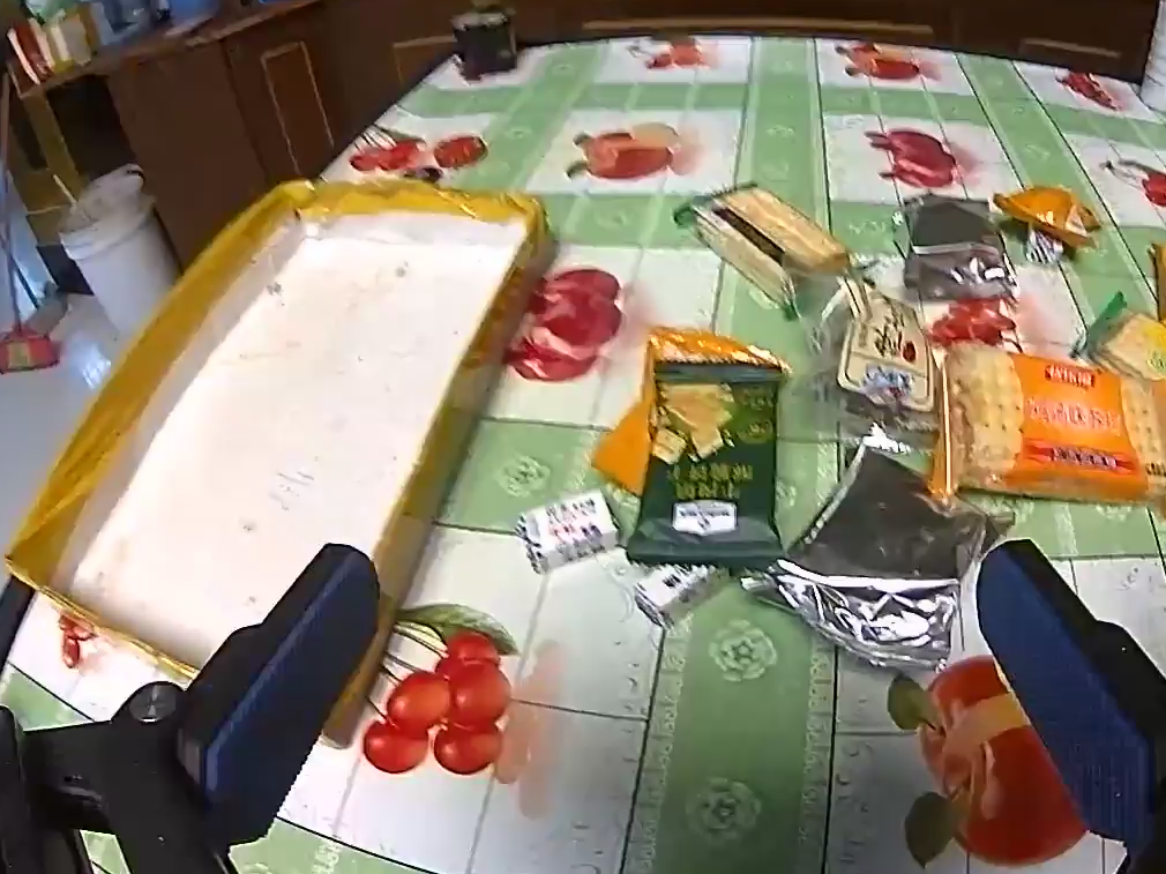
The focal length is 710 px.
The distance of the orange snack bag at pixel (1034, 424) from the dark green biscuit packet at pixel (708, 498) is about 0.130 meters.
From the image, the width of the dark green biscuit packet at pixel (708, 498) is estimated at 0.046 meters.
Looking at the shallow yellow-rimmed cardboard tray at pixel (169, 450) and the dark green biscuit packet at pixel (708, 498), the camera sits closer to the dark green biscuit packet.
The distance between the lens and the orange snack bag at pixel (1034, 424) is 0.250 meters.
